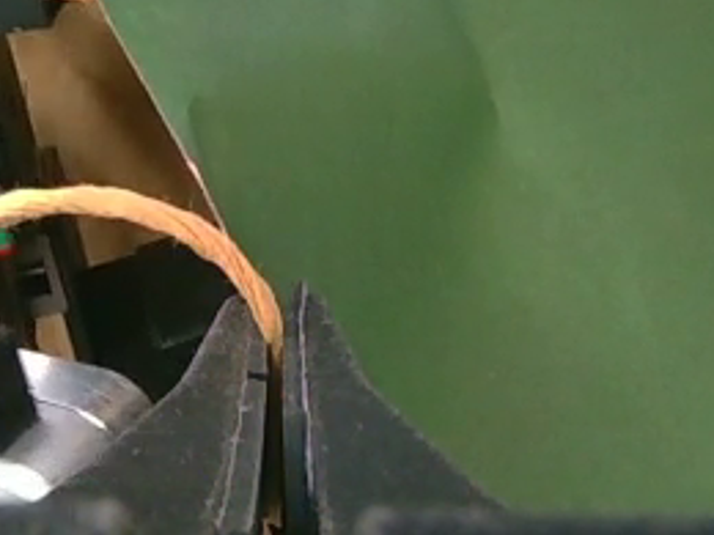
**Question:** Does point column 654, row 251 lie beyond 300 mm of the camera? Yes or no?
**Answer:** No.

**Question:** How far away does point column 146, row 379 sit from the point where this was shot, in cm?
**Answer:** 25 cm.

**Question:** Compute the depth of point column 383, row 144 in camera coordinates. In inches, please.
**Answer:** 7 in.

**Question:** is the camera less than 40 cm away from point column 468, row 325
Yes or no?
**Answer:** Yes.

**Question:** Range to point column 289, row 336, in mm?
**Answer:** 126 mm.

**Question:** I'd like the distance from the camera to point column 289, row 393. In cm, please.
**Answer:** 11 cm.

